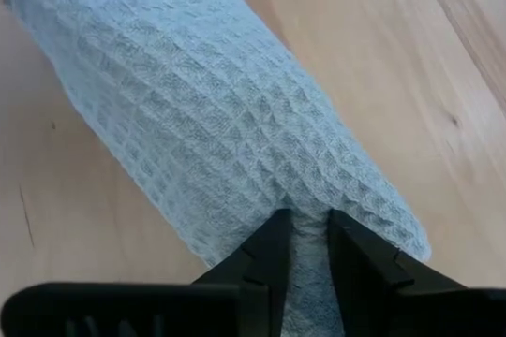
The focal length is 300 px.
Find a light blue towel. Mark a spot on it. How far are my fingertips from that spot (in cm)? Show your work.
Where the fingertips would meet: pixel (309, 224), depth ≈ 11.0 cm
Light blue towel: pixel (204, 107), depth ≈ 9.6 cm
Forward = object depth - fingertip depth = 9.6 - 11.0 = -1.4 cm
Right of the fingertips ≈ -3.4 cm
Down from the fingertips ≈ -3.9 cm
Total distance = sqrt(forward^2 + right^2 + down^2) = sqrt((-1.4)^2 + (-3.4)^2 + (-3.9)^2) = 5.4 cm
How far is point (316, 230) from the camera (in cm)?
9.9
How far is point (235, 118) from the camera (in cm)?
9.8
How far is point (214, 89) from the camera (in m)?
0.10
